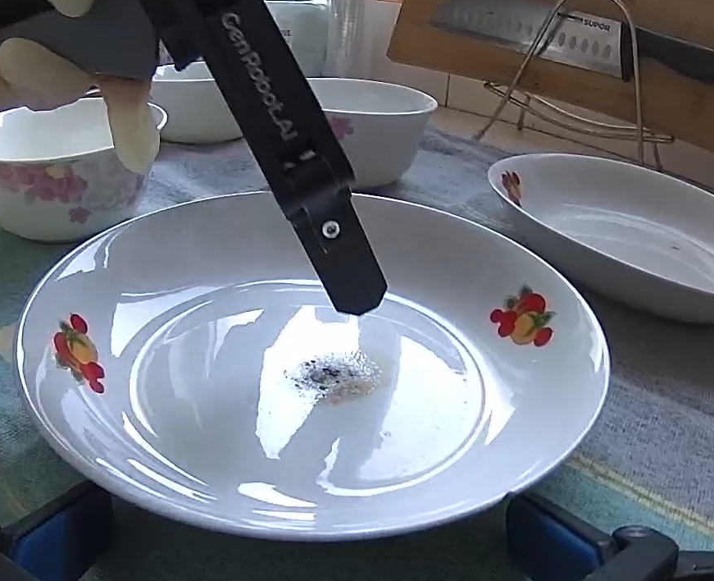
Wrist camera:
How far off is the spot at (x=204, y=329) from whoever took this picture in cm? 19.6 cm
camera distance: the spot at (x=452, y=359) less than the spot at (x=35, y=447)? nope
Need depth of the spot at (x=42, y=478) from the camera. Report lengths in cm. 15.1 cm
Which is nearest the camera out of the spot at (x=485, y=150) and the spot at (x=61, y=478)? the spot at (x=61, y=478)
